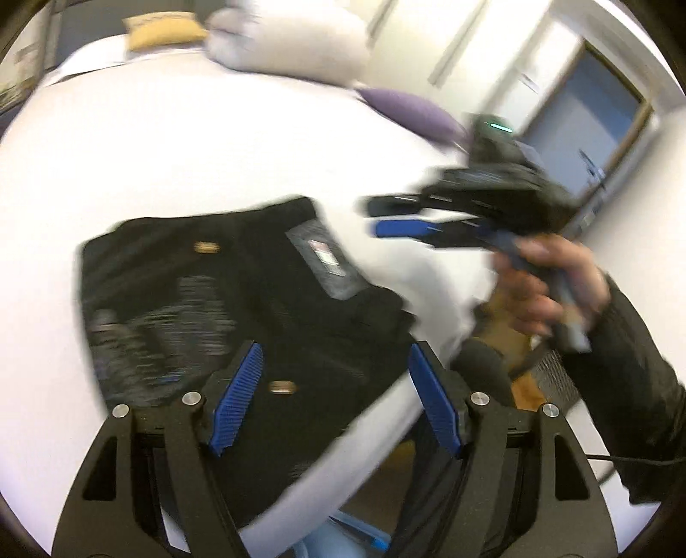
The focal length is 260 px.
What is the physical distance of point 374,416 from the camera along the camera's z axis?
0.271 metres

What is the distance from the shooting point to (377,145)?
76.0 cm

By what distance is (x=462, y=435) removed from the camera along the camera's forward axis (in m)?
0.064

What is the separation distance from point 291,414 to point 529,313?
9.12 inches

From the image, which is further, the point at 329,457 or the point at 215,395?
the point at 329,457

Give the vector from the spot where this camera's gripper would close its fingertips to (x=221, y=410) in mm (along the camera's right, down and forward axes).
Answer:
(-37, 6, -58)

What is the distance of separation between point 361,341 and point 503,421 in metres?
0.249

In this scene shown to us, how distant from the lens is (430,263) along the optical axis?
49.0 centimetres

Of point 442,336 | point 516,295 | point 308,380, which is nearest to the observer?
point 516,295

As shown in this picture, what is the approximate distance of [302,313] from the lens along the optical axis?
295 millimetres

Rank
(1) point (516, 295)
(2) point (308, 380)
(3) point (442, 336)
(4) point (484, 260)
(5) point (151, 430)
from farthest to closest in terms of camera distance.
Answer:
1. (4) point (484, 260)
2. (3) point (442, 336)
3. (2) point (308, 380)
4. (1) point (516, 295)
5. (5) point (151, 430)

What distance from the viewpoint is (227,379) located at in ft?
0.285

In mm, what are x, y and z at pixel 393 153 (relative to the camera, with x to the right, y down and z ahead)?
(184, -423, 775)

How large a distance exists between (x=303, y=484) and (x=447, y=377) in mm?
207

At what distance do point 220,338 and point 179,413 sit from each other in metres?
0.185

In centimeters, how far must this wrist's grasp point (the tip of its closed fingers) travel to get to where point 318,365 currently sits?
14.9

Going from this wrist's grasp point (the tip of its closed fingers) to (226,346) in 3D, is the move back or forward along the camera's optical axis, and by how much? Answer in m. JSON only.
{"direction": "forward", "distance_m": 0.106}

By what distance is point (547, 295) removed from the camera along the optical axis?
0.561ft

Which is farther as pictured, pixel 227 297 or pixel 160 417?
pixel 227 297

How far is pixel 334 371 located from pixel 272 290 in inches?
4.42

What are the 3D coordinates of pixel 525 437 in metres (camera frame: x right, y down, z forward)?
(0.063, 0.051, 0.061)

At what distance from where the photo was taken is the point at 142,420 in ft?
0.204

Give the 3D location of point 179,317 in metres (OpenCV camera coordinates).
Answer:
(-0.154, 0.034, 0.226)

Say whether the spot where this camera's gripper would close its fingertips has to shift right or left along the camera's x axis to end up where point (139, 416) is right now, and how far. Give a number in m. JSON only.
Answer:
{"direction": "left", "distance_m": 0.067}

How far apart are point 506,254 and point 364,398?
0.206 meters

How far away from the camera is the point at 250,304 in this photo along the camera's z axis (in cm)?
27.3
